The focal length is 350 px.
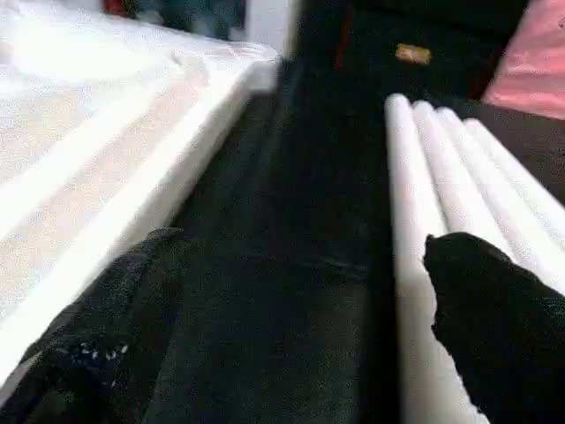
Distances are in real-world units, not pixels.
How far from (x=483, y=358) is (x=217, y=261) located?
0.203 m

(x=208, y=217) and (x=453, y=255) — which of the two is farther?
(x=208, y=217)

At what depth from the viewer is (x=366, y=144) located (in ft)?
1.370

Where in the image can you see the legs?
[413, 265]

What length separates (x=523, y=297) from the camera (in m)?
0.065

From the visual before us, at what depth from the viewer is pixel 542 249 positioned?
268mm

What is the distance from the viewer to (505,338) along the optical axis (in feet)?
0.223

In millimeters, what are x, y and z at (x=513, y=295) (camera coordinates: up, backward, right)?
(-16, -67, 44)

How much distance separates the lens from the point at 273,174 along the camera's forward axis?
342 millimetres

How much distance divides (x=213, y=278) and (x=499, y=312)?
19.8cm

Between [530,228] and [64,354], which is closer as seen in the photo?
[64,354]

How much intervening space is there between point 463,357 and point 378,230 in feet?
0.766

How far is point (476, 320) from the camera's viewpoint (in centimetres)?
7.5

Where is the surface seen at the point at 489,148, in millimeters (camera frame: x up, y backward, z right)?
(77, -417, 247)

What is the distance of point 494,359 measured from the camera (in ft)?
0.229

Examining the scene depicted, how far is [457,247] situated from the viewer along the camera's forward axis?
86 millimetres

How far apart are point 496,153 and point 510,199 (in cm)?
11.3

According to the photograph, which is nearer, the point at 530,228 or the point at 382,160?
the point at 530,228
